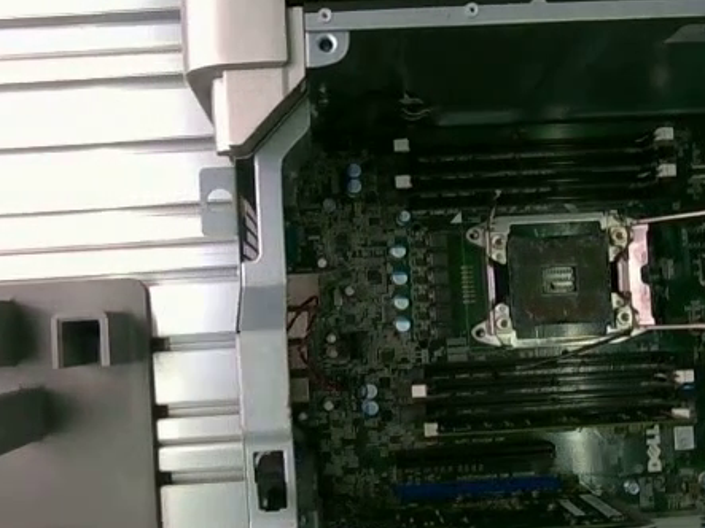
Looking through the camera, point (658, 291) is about 369 millimeters away.
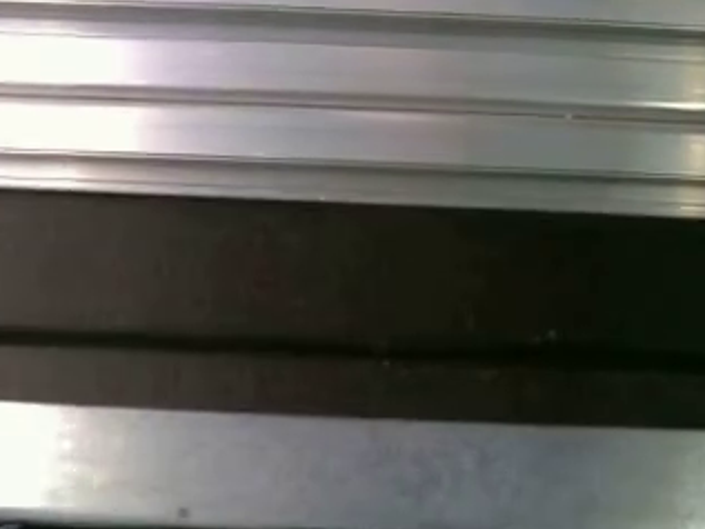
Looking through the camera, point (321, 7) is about 231 millimeters away.
